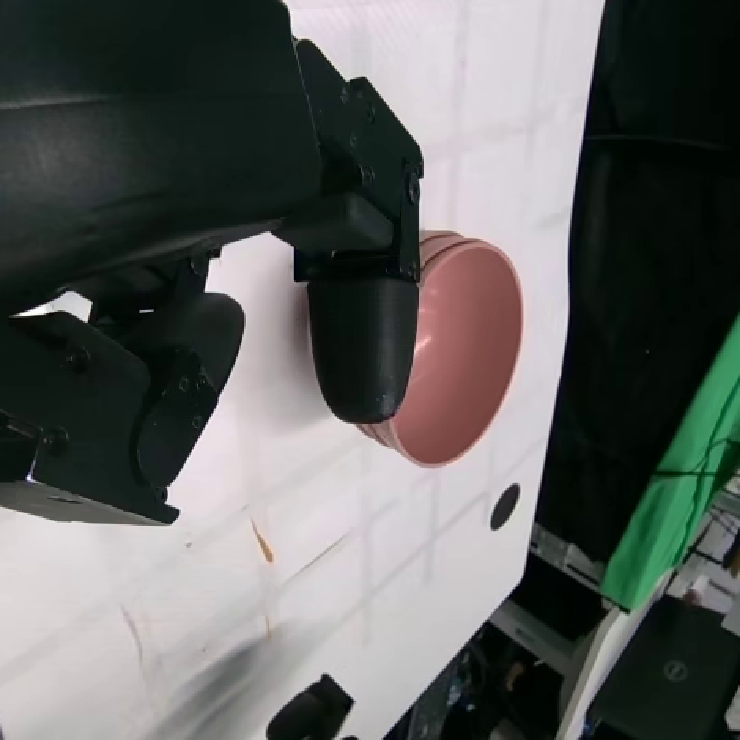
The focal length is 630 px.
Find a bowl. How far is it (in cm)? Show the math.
Location: (469, 331)
Endpoints: (416, 464), (488, 244)
Size in the image = √((488 - 416)² + (464 - 244)²) = 231 px
Physical size ≈ 13.0 cm
Depth = focal length × physical size / size in the image = 630 × 13.0 / 231 = 35.5 cm
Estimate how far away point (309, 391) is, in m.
0.38
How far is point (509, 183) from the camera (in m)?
0.46
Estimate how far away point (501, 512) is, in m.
0.70
